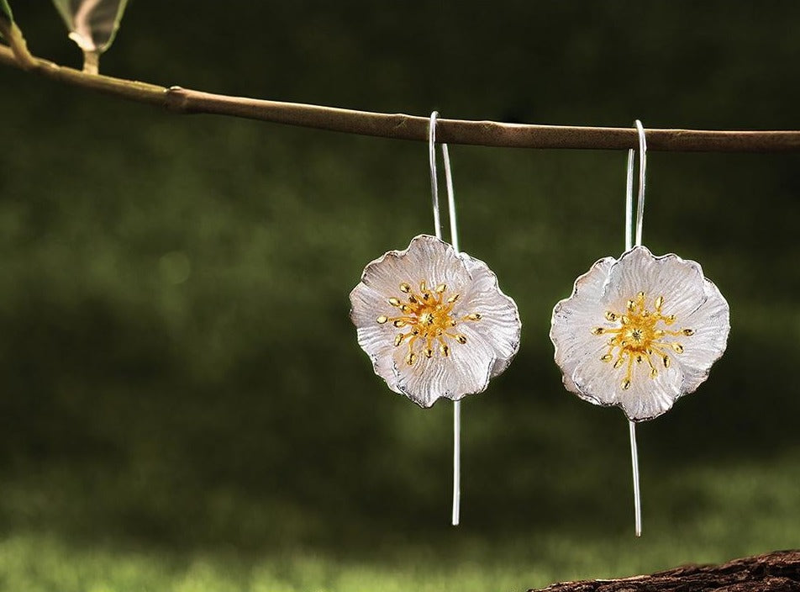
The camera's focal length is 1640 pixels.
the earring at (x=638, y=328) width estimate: 1.7 cm.
